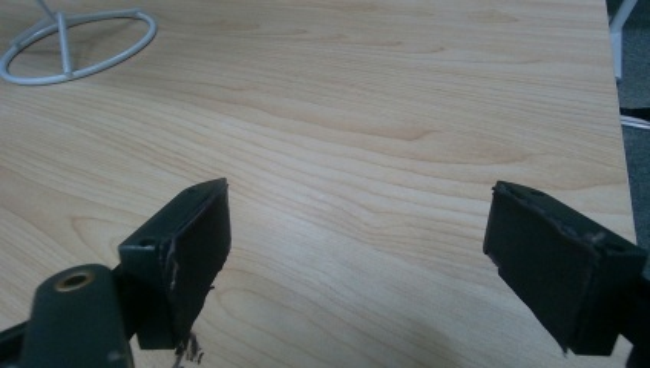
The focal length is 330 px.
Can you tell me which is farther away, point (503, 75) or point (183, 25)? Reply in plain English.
The more distant is point (183, 25).
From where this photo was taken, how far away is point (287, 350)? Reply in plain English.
Maybe 120 millimetres.
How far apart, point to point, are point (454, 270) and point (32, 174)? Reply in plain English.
It's about 240 millimetres.
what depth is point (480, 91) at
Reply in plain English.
Depth: 211 millimetres.
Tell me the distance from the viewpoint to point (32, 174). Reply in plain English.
Around 199 millimetres.
